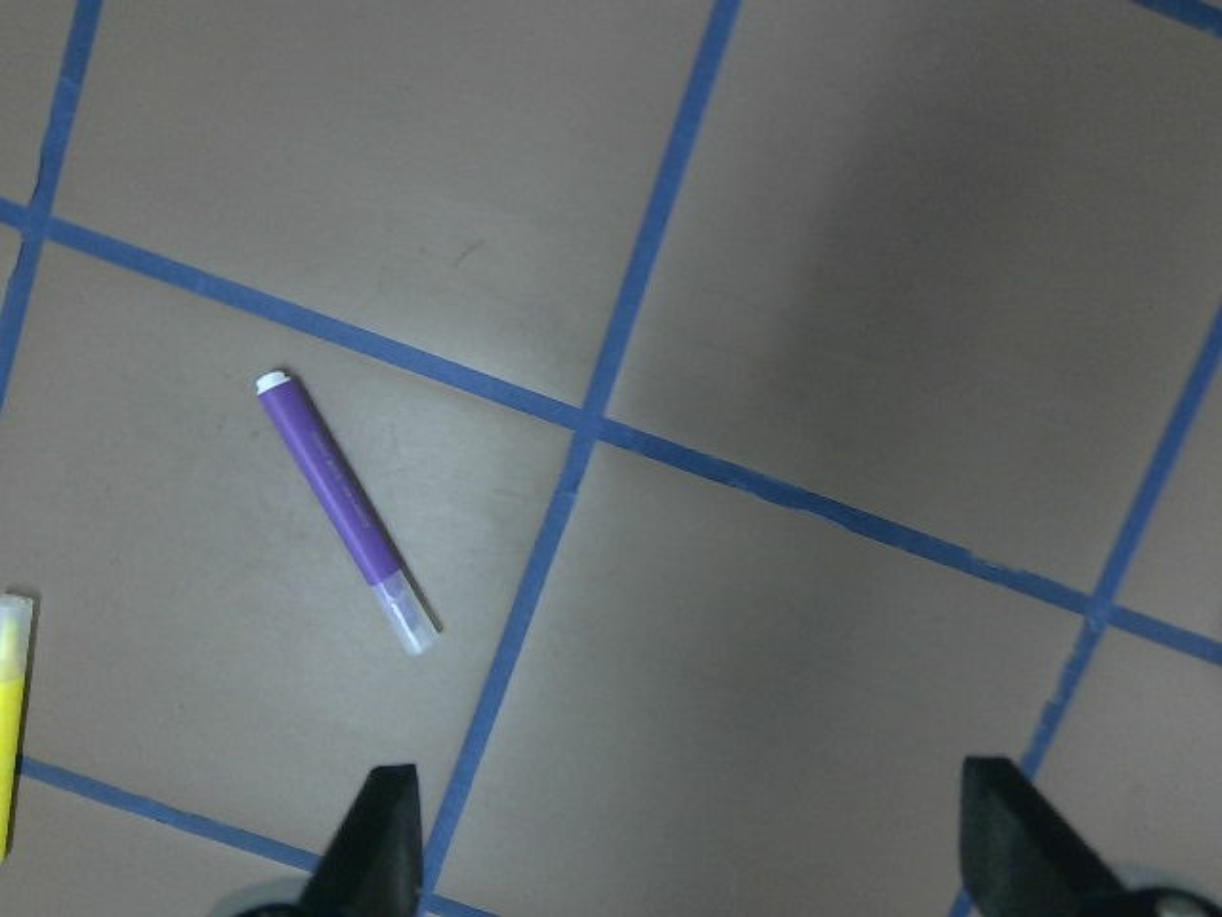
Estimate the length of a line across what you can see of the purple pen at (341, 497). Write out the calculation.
True size ≈ 13.5 cm
Opposite edges: (270, 374), (428, 646)
Size in pixels = √((428 - 270)² + (646 - 374)²) = 315 px
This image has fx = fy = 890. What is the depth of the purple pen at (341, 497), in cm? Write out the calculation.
Depth = focal length · true size / size in pixels = 890 · 13.5 / 315 = 38.1 cm
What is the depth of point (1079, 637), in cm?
39.6
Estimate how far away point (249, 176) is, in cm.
36.2
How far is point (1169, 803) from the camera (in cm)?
41.1
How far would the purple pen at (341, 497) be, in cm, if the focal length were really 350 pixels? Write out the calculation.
Depth = focal length · true size / size in pixels = 350 · 13.5 / 315 = 15.0 cm
